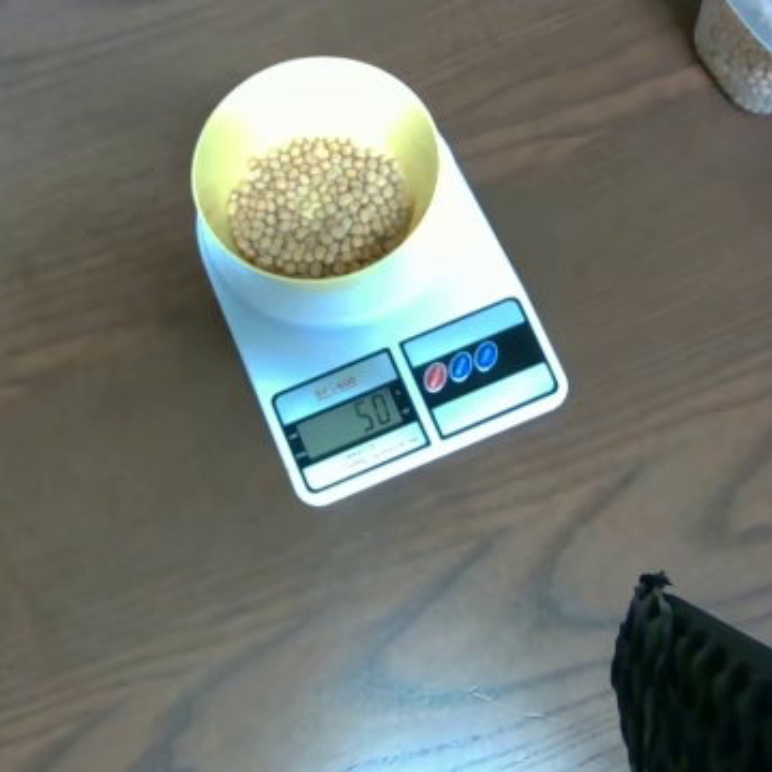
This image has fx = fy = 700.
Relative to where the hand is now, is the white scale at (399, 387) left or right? right
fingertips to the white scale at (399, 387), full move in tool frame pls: 5.4 centimeters to the right, 8.7 centimeters down and 25.5 centimeters forward
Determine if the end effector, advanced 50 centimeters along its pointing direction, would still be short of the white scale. nope
